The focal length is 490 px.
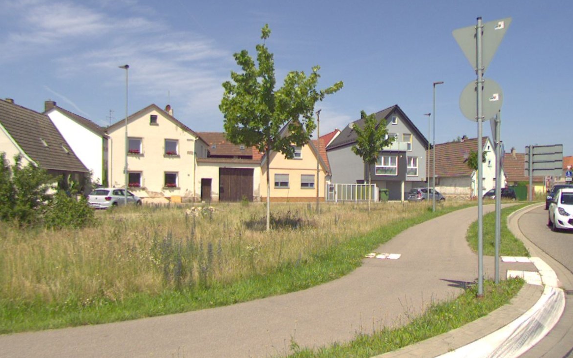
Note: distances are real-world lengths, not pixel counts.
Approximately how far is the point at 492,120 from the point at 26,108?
4554cm

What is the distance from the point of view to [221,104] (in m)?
15.6

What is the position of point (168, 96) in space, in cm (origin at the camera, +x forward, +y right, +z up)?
(4409, -1062, 720)

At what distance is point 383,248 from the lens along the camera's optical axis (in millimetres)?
13918

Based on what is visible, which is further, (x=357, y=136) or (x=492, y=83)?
(x=357, y=136)

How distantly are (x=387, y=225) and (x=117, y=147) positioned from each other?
26.7 m

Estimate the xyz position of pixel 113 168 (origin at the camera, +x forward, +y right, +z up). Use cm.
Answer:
(3967, -1411, 83)

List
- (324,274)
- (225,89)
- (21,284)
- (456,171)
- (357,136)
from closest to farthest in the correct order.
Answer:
1. (21,284)
2. (324,274)
3. (225,89)
4. (357,136)
5. (456,171)

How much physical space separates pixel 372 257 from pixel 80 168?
4150 centimetres

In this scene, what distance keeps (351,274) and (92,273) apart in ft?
15.8

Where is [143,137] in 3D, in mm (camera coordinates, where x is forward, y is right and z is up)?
(40750, -11965, 3360)

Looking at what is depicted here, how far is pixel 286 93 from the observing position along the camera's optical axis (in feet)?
51.1

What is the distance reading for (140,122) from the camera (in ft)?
134

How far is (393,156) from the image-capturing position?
5671cm

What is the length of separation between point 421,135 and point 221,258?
5223 cm

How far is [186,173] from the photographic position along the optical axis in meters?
42.4

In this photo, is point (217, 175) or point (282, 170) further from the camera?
point (282, 170)

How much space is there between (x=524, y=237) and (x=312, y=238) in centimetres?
811

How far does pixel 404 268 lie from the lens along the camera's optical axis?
33.5 feet

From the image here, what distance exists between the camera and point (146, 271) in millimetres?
8144

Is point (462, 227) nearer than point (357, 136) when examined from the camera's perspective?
Yes

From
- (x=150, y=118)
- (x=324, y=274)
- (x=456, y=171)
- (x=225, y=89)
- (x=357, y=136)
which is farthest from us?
(x=456, y=171)

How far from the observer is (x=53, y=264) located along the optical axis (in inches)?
281
